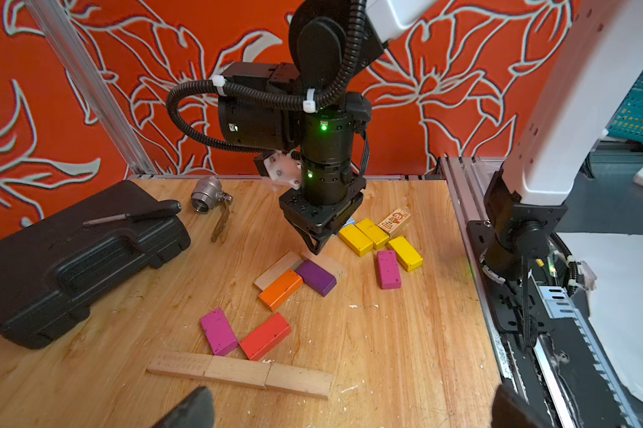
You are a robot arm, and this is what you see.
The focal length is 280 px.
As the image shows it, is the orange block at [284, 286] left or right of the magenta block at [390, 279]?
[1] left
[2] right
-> [1]
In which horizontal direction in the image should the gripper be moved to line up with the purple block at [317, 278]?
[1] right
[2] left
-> [2]
